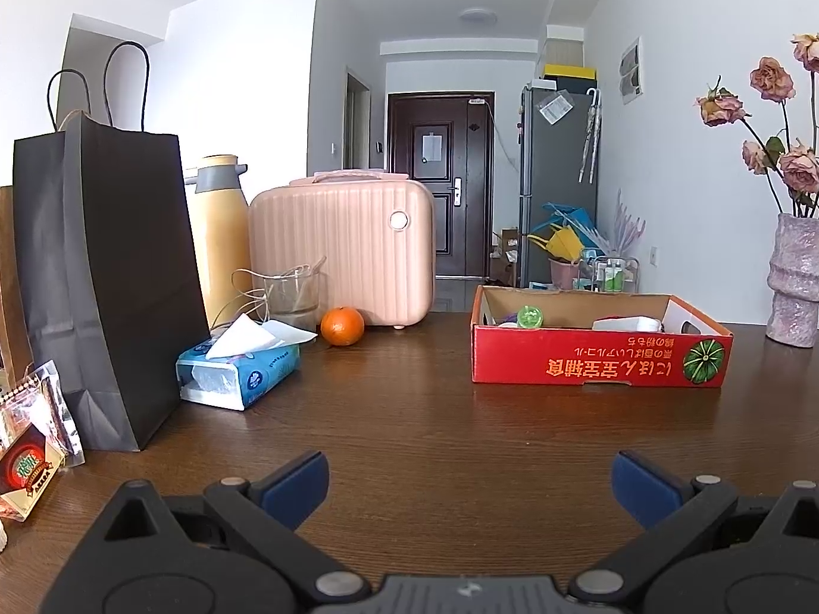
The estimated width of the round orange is 6.6 cm.
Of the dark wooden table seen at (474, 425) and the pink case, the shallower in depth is the dark wooden table.
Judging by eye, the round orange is 62.2 cm from the camera.
